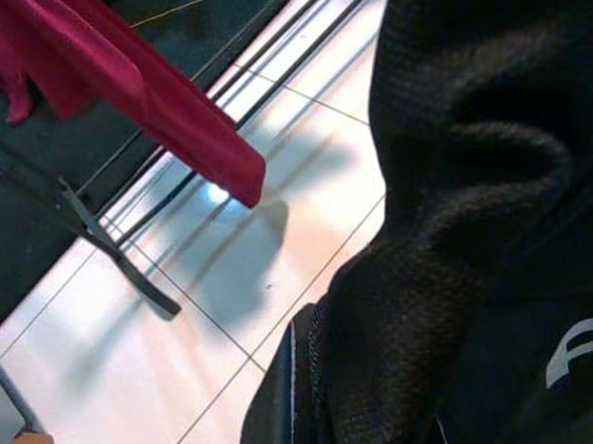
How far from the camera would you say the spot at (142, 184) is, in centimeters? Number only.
130.9
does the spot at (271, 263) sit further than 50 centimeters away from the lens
yep
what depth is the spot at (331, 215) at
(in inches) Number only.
42.6
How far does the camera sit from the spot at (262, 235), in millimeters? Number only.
1101
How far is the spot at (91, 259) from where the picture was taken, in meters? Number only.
1.227
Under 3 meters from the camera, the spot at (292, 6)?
yep
